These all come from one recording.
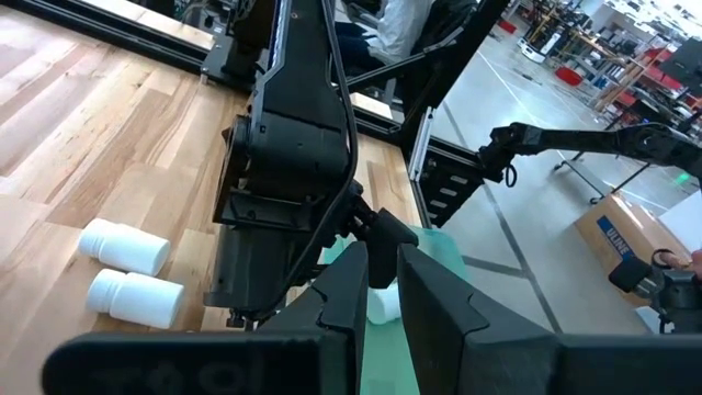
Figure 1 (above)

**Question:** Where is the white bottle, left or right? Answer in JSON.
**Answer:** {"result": "left"}

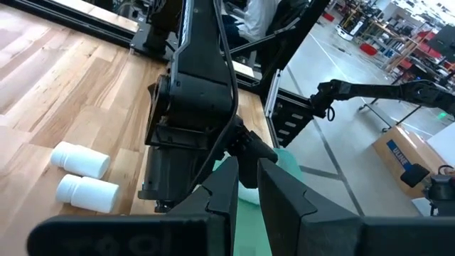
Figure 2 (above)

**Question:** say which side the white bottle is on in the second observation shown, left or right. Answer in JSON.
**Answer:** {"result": "left"}

